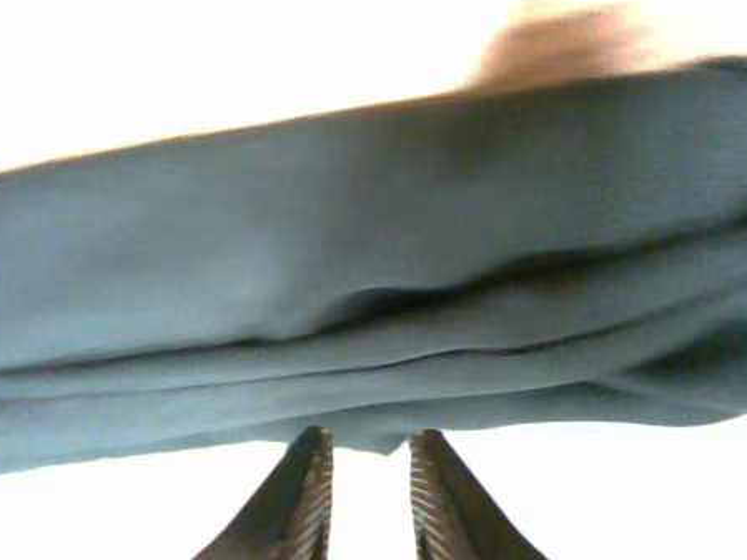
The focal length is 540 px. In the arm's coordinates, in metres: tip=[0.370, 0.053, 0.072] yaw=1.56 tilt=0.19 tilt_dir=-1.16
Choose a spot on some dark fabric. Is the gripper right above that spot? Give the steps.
Dark fabric: pixel (598, 251)
Spot straight below the gripper: (415, 248)
Offset right in the picture ≈ 0.053 m
Offset up in the picture ≈ 0.004 m
Picture right, in the arm's axes = (cos(yaw), sin(yaw)) = (cos(1.56), sin(1.56)) = (0.011, 1.000)
Picture up, in the arm's axes = (-sin(yaw), cos(yaw)) = (-1.000, 0.011)
Move = offset right × picture right + offset up × picture up = 0.053 × (0.011, 1.000) + 0.004 × (-1.000, 0.011) = (-0.003, 0.053) m
Goal = tip + move = (0.370, 0.053) + (-0.003, 0.053) = (0.367, 0.106) m
Distance to move = √((-0.003)² + 0.053²) = 0.053 m
Lined up (within 0.02 m)? 0.053 ≥ 0.02, so no
